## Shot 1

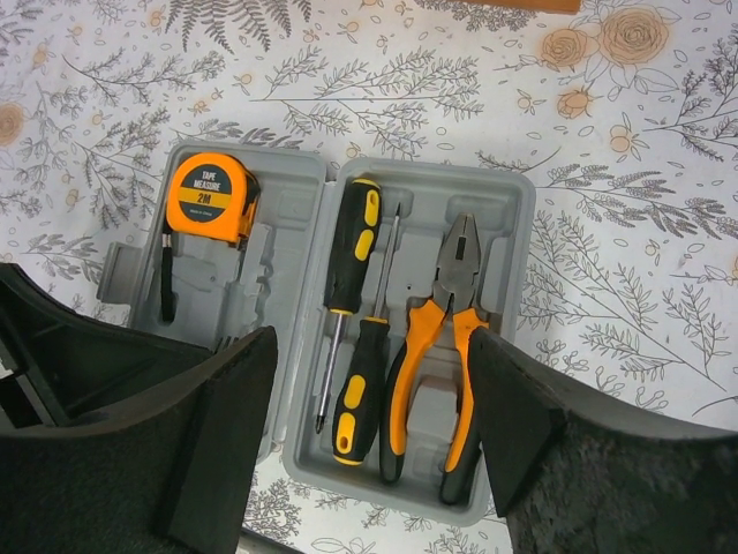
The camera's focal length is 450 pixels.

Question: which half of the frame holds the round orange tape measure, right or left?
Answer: Left.

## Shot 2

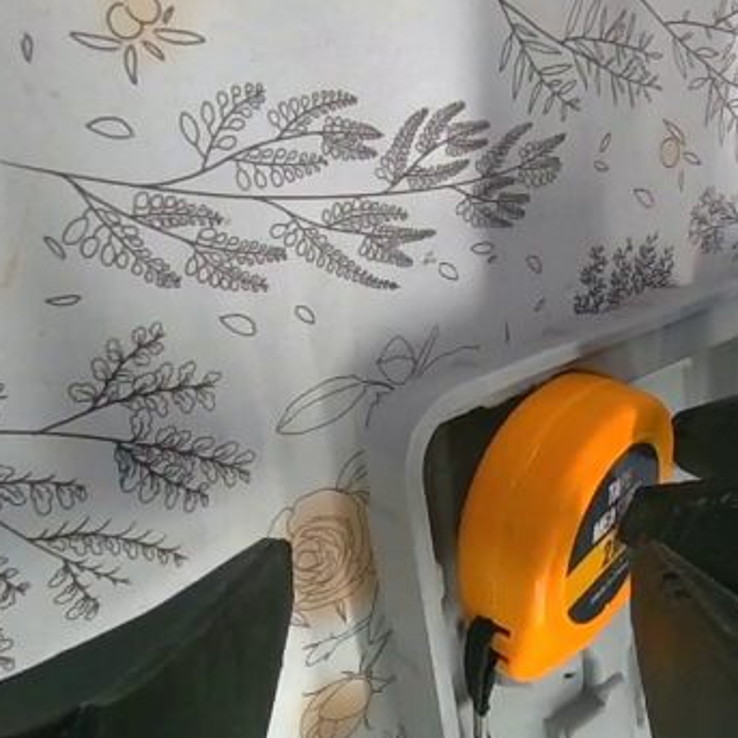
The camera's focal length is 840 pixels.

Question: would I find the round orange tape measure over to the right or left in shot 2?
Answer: Right.

